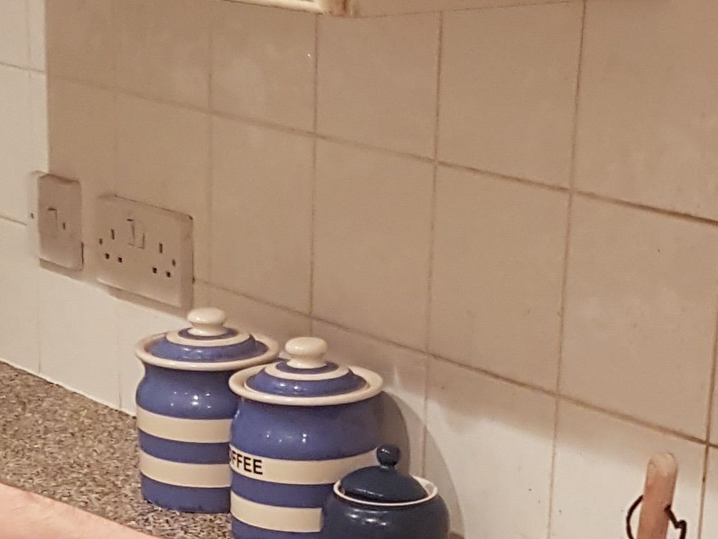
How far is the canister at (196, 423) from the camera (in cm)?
182.7
